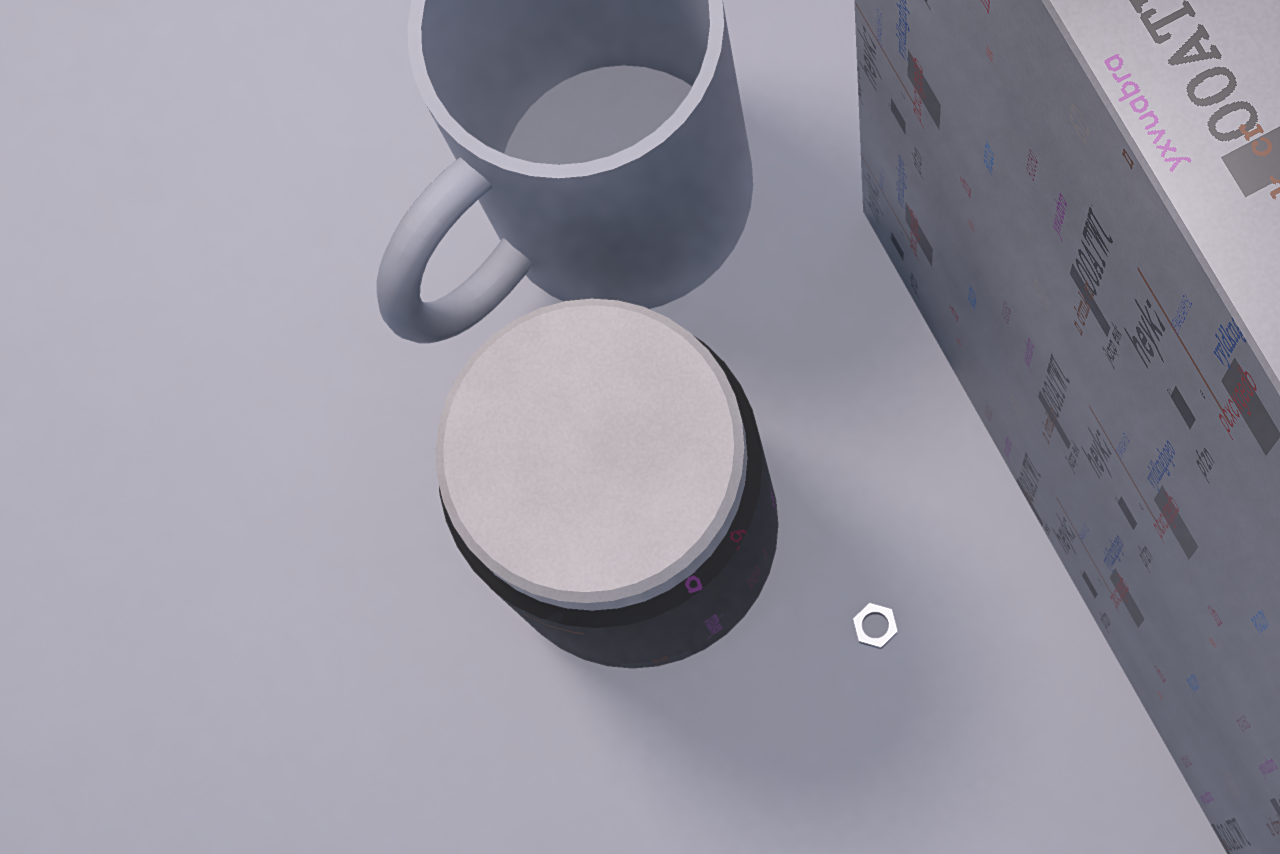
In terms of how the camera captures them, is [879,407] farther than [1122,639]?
Yes

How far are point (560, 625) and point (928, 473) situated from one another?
122 millimetres

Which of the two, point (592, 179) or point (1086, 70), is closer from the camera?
point (1086, 70)

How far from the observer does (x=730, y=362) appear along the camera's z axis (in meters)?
0.617

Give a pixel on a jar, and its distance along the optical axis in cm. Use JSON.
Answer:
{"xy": [608, 482], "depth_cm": 50.9}

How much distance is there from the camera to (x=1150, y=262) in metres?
0.360

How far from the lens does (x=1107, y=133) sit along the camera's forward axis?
13.64 inches

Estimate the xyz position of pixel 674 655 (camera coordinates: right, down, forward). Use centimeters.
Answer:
(0.8, 5.5, 58.5)

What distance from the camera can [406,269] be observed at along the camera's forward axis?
1.762 feet

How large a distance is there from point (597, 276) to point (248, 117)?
0.387 feet

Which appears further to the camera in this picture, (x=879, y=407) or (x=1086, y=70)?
(x=879, y=407)

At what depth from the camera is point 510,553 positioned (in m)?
0.508

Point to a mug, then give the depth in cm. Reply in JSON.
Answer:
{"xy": [571, 113], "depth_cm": 63.1}

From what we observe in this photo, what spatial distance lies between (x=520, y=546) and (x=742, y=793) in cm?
11.8

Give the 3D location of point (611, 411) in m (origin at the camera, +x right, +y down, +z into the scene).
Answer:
(-0.006, -0.003, 0.512)

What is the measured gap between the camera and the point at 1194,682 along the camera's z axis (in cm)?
50.3

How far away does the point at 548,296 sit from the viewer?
24.62 inches

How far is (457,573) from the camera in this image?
61.2 centimetres

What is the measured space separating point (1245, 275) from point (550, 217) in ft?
0.779
